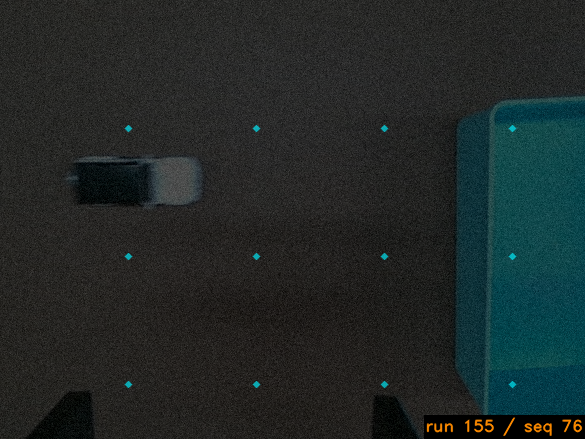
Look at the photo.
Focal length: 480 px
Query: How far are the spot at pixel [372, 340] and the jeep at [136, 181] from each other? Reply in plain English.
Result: Best guess: 325 millimeters.
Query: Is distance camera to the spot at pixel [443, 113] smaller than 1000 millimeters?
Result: Yes.
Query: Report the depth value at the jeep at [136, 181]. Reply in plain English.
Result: Roughly 488 millimeters.
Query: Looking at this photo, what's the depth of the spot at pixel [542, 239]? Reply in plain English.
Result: Close to 559 millimeters.
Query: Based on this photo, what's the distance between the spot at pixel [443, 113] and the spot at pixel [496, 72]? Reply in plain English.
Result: roughly 71 millimeters
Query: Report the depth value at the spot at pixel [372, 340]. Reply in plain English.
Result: Approximately 569 millimeters.
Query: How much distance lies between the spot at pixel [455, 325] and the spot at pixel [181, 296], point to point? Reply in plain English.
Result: Looks like 324 millimeters.
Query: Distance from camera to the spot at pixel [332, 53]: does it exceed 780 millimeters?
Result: No.
